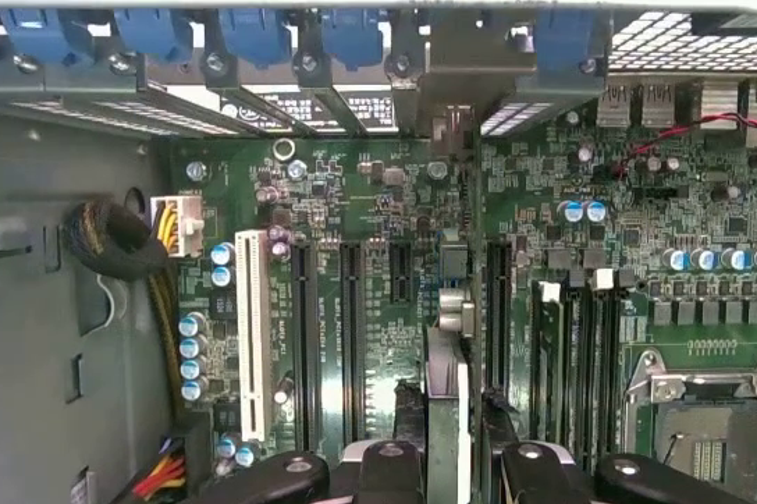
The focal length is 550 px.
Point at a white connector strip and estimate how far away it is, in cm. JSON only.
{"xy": [253, 334], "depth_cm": 22.2}
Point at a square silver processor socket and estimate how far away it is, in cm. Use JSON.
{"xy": [710, 421], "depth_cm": 23.9}
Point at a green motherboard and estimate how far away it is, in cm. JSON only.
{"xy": [384, 198], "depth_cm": 23.0}
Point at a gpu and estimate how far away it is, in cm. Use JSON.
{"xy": [450, 364], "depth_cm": 14.4}
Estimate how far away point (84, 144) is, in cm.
17.8
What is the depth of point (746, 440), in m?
0.241
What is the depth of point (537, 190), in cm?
23.2
